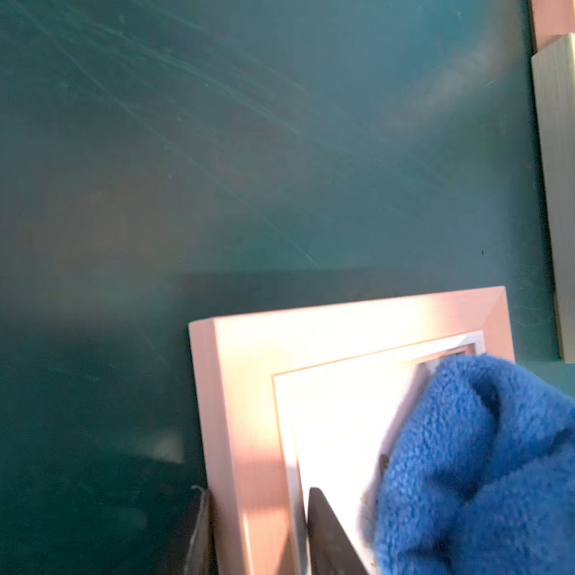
How far is the blue plush cloth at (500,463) from my fingertips, in centimetres? A rough figure will do. Number only.
Answer:
8
